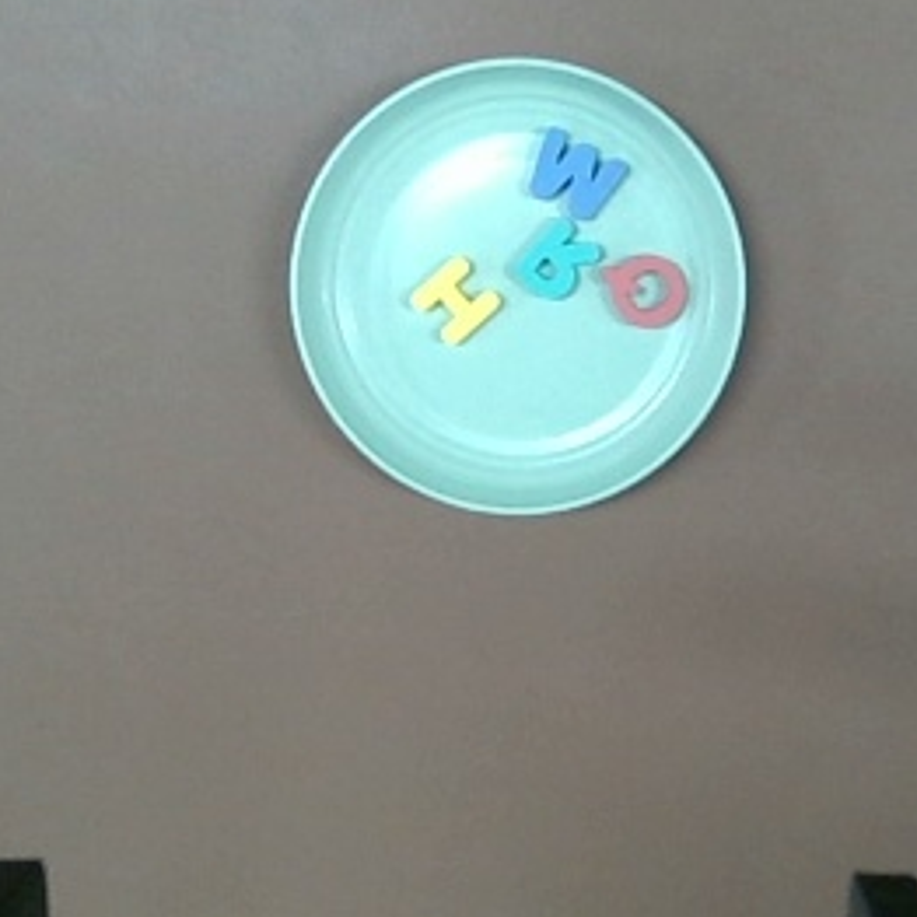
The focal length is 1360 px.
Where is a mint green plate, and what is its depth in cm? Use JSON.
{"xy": [537, 379], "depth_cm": 62.0}
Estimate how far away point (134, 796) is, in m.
0.676
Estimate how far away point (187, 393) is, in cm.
63.6
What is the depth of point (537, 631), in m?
0.648
